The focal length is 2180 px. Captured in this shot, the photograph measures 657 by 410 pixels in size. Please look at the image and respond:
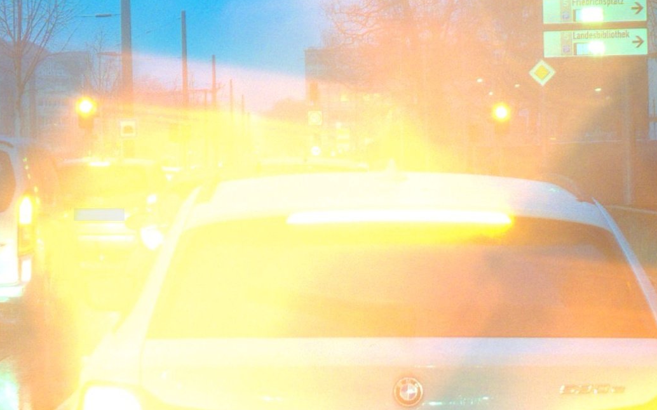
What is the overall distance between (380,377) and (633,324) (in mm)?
615

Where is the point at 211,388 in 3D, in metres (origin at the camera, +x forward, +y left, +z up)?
(5.17, 0.28, -0.43)

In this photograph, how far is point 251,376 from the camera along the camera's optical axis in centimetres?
521

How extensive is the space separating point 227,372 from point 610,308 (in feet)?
3.03

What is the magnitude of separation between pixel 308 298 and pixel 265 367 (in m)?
0.20

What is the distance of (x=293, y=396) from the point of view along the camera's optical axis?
16.9 feet

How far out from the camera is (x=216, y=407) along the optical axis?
5163 millimetres

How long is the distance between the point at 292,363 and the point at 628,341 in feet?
2.62

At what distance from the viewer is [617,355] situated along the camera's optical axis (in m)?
5.17

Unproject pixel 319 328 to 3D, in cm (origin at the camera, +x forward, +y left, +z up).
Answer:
(522, 2, -29)

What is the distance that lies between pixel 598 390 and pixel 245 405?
2.77ft

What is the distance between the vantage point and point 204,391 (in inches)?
204

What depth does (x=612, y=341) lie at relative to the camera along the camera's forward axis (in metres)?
5.15

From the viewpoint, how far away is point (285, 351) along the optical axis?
5205 millimetres

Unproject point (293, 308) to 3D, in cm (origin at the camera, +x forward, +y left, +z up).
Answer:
(520, 8, -25)

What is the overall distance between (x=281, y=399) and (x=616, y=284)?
2.79 ft

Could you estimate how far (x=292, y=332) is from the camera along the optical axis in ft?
17.1

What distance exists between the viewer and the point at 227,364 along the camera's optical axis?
205 inches
